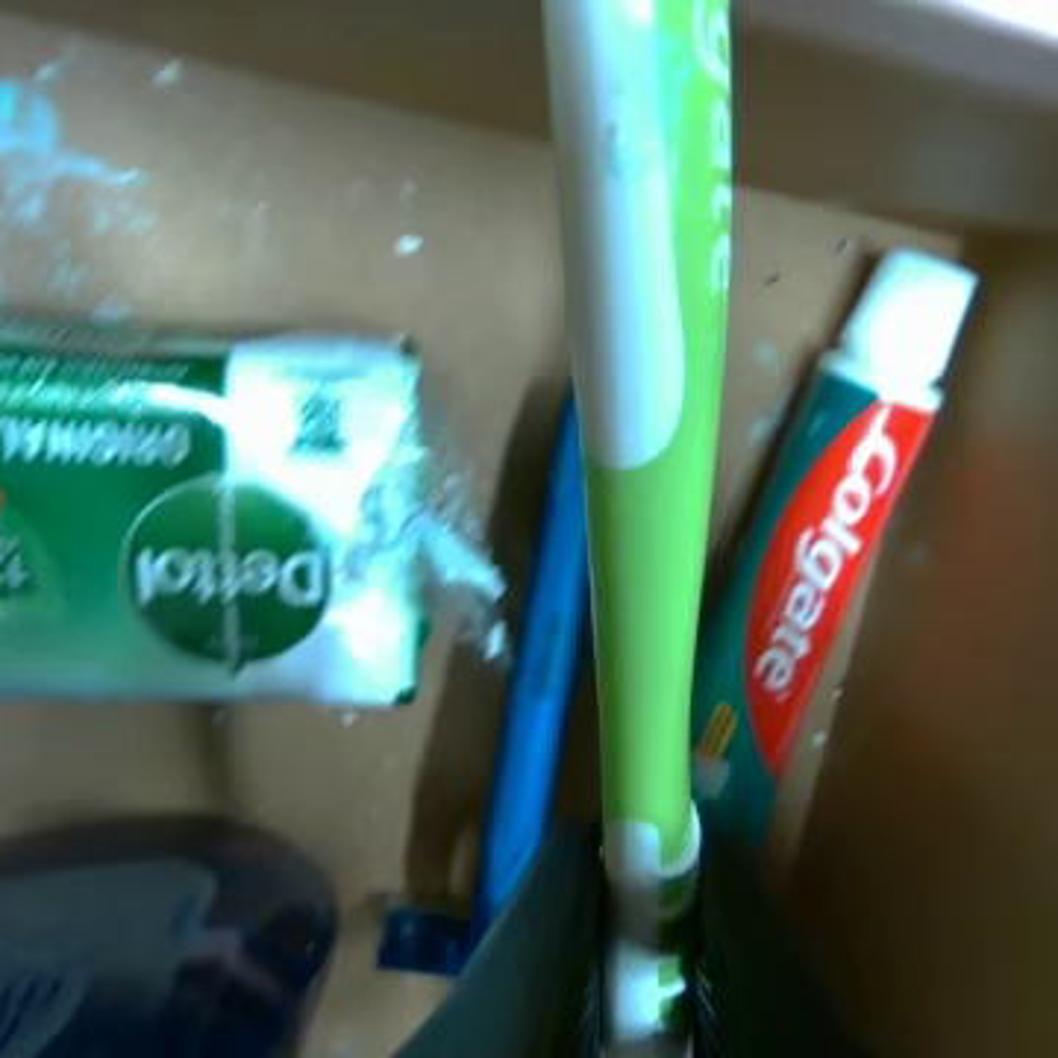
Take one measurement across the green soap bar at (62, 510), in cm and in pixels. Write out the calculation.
Physical size ≈ 5.2 cm
Opposite edges: (61, 696), (64, 326)
Size in pixels = √((64 - 61)² + (696 - 326)²) = 370 px
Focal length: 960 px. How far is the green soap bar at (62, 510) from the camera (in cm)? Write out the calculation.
Depth = focal length · physical size / size in pixels = 960 · 5.2 / 370 = 13.5 cm
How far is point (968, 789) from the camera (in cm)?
14.9
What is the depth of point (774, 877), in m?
0.202
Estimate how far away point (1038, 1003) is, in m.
0.126
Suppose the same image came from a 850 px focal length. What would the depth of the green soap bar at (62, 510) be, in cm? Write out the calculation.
Depth = focal length · physical size / size in pixels = 850 · 5.2 / 370 = 11.9 cm
